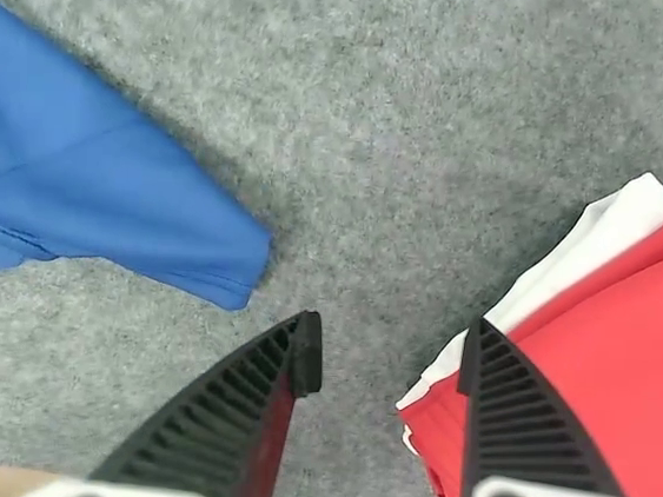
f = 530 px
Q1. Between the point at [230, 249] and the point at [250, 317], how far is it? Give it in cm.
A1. The real-world distance between the point at [250, 317] and the point at [230, 249] is approximately 4.5 cm.

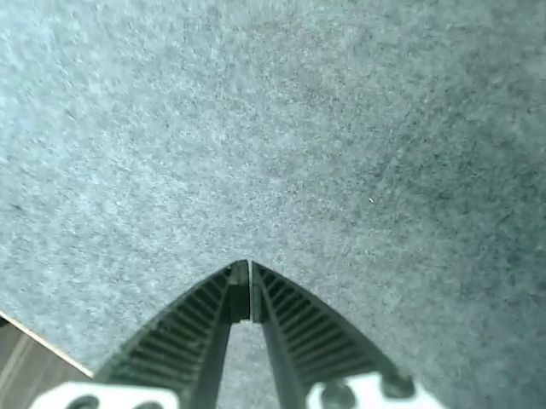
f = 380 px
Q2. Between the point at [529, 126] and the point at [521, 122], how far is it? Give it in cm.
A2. The real-world distance between the point at [521, 122] and the point at [529, 126] is approximately 0.5 cm.

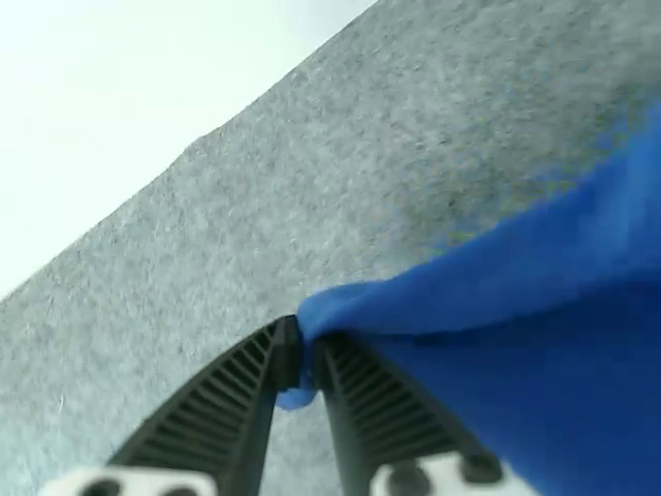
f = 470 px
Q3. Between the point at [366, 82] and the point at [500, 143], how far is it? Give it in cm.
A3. The real-world distance between the point at [500, 143] and the point at [366, 82] is approximately 8.9 cm.

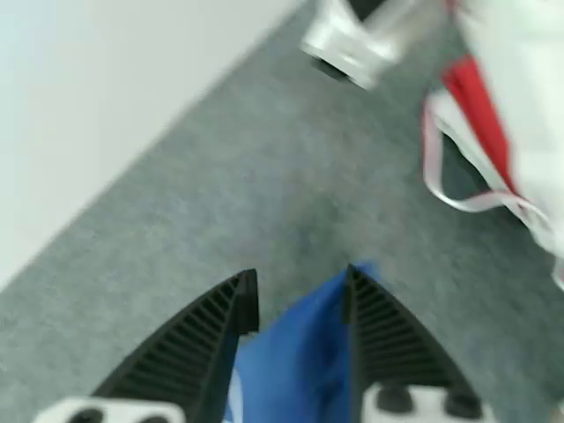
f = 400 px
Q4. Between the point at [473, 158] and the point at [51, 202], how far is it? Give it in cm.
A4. The real-world distance between the point at [51, 202] and the point at [473, 158] is approximately 44.8 cm.

